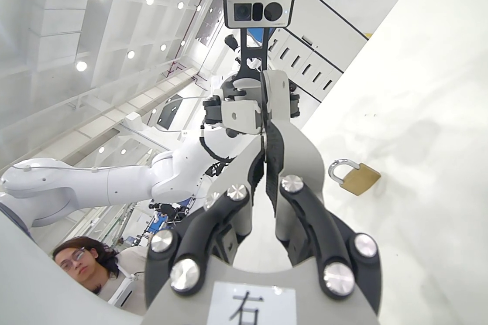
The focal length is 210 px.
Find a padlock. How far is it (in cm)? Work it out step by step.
Position in the image: (357, 176)
Edge pixels: (344, 189), (359, 163)
Size in the image = √((359 − 344)² + (189 − 163)²) = 30 px
Real size ≈ 4.2 cm
Distance = focal length × real size ÷ size in the image = 210 × 4.2 ÷ 30 = 29.4 cm
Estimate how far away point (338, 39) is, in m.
2.239
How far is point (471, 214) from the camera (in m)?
0.157
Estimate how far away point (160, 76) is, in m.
6.045
